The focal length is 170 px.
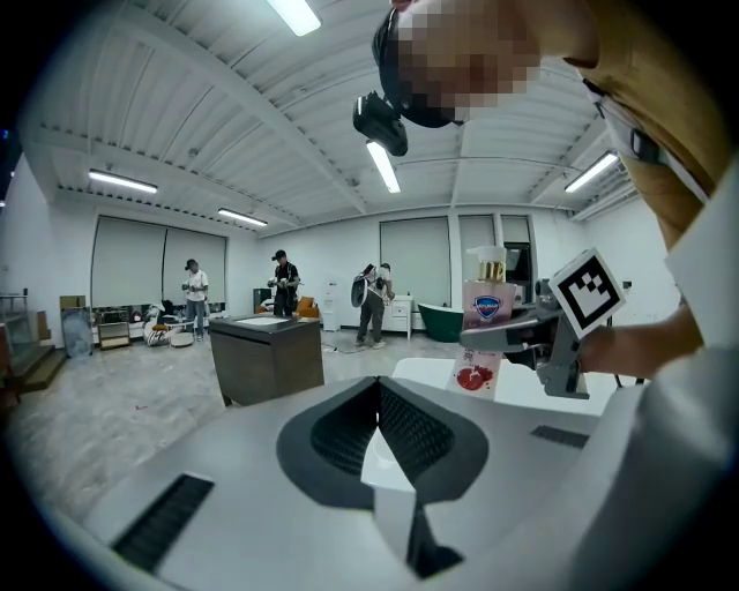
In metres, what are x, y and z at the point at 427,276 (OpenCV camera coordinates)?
(1.123, -0.363, 3.526)

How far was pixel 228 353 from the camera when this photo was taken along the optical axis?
3.194ft

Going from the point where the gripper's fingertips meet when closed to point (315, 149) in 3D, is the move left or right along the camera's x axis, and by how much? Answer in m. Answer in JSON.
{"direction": "left", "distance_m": 0.756}

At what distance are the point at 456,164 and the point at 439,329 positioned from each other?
2.690m

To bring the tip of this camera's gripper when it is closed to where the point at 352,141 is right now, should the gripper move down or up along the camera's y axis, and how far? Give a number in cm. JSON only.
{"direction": "up", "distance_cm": 196.5}

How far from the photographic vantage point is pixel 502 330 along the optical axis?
16.2 centimetres

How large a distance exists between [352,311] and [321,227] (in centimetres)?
221.2

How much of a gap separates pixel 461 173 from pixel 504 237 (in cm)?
182.8

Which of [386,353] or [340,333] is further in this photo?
[340,333]

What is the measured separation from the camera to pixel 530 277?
9.683 feet

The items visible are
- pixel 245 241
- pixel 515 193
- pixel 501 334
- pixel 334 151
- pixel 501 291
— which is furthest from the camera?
pixel 245 241

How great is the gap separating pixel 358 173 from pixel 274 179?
1.413 metres

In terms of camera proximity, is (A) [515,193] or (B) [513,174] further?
(A) [515,193]

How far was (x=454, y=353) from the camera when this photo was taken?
92.20 inches

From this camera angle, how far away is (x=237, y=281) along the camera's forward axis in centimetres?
420.7

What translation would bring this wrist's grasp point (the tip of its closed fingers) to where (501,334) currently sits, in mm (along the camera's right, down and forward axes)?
(131, -9, 53)

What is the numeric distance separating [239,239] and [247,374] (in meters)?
4.893

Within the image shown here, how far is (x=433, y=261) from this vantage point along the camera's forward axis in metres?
3.476

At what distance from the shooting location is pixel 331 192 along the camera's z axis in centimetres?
298.4

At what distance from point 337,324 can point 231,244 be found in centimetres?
375.1

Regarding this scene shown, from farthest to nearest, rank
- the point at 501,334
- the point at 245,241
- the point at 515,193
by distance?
the point at 245,241, the point at 515,193, the point at 501,334

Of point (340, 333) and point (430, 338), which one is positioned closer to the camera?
point (430, 338)

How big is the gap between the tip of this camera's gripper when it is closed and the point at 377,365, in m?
2.170

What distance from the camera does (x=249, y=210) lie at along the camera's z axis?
309.4 centimetres

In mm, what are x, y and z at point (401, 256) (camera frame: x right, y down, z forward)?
(588, -794, 3658)

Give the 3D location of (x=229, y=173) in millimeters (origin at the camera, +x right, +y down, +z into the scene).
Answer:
(-2273, -1895, 1947)

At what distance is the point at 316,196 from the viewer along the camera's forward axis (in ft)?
10.171
